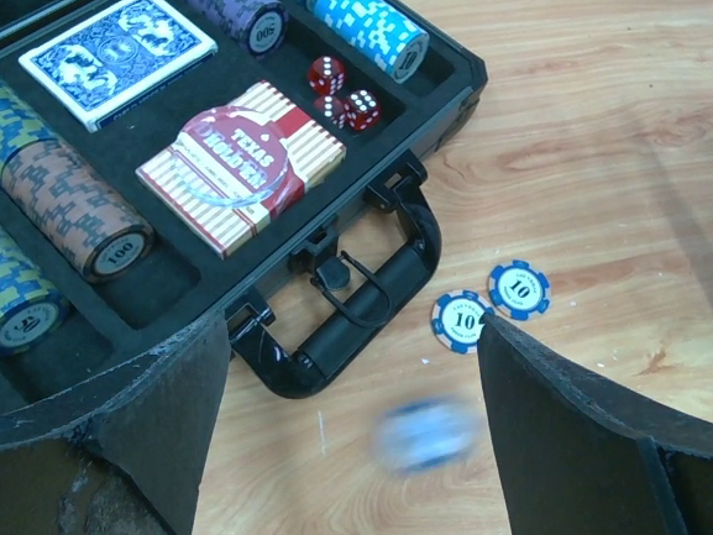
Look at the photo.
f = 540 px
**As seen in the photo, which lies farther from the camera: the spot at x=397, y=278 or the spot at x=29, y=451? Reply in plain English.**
The spot at x=397, y=278 is more distant.

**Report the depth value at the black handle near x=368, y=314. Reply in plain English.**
Around 291 millimeters.

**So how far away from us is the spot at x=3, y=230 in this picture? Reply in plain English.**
The spot at x=3, y=230 sits about 254 millimeters away.

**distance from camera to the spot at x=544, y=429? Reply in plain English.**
I'd estimate 99 millimeters.

